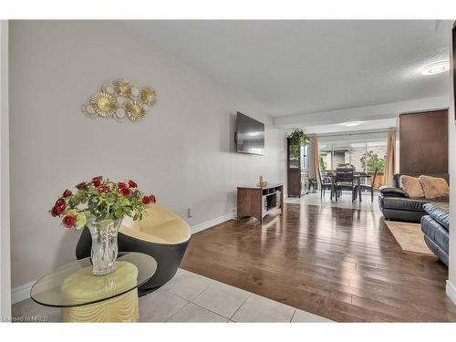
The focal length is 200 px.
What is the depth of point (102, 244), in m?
1.11
